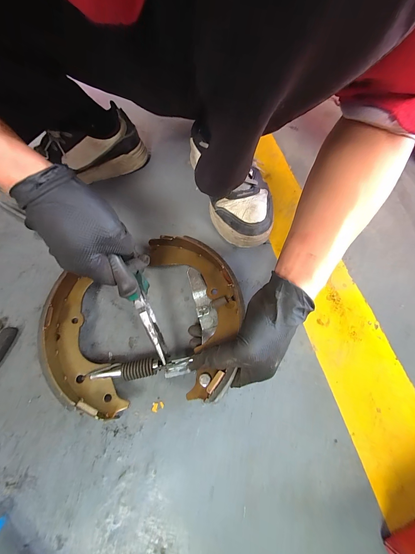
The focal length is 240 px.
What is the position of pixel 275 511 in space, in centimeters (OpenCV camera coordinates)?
(7.4, 25.3, 26.1)

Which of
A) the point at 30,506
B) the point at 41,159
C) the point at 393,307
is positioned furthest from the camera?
the point at 393,307

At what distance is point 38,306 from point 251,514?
1.248 ft

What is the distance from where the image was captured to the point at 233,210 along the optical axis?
38.1 cm

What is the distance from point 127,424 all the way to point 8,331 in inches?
8.60

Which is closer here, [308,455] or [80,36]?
[308,455]

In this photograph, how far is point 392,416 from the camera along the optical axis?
0.964 feet

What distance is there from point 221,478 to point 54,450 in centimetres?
19.7

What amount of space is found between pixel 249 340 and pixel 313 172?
223 millimetres

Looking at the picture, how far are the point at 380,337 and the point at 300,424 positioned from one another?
0.17 metres

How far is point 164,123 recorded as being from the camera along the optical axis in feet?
1.84

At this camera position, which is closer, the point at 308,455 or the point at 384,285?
the point at 308,455

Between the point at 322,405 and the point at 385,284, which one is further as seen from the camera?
the point at 385,284

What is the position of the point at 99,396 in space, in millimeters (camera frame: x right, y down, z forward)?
(-126, 140, 282)

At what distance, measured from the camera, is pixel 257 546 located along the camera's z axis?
0.25 m

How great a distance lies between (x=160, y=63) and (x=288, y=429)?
684 millimetres

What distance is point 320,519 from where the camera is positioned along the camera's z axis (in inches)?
10.09

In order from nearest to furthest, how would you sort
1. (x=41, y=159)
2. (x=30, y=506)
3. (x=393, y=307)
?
(x=41, y=159), (x=30, y=506), (x=393, y=307)

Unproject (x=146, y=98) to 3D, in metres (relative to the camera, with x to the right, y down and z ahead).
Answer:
(-0.131, -0.381, 0.509)

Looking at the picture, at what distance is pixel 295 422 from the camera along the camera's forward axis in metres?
0.30

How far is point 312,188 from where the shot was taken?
0.937 ft

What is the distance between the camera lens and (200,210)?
446mm

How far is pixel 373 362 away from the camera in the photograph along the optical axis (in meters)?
0.32
